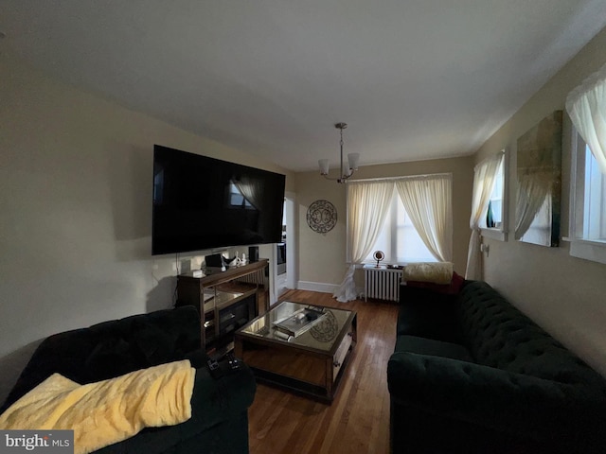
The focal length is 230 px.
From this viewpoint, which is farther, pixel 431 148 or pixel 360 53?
pixel 431 148

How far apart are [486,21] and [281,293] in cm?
427

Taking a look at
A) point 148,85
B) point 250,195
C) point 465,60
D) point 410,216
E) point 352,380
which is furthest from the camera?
point 410,216

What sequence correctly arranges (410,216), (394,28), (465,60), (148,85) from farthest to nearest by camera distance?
(410,216)
(148,85)
(465,60)
(394,28)

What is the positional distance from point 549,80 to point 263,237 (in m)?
2.89

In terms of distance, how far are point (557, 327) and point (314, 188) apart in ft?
12.0

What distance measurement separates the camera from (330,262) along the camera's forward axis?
445cm

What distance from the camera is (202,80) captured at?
1.59 m

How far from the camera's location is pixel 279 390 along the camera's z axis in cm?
194

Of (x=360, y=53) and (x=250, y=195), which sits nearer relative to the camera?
(x=360, y=53)

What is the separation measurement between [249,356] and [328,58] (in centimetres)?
247

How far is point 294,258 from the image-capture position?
15.4 ft

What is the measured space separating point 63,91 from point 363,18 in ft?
6.80

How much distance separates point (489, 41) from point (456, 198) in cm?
283

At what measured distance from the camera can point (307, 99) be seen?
1.83 meters

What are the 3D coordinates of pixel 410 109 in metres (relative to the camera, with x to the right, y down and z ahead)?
(0.95, -1.04, 2.00)

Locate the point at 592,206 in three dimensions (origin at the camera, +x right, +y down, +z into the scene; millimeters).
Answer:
(1493, -105, 1173)

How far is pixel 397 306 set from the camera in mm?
3785

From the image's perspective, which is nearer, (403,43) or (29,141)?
(403,43)

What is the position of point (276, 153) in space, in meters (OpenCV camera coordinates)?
(-0.40, -1.08, 3.35)

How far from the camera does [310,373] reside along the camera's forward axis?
2.08m

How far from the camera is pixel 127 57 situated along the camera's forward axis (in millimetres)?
1362

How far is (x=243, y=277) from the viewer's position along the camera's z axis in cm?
285
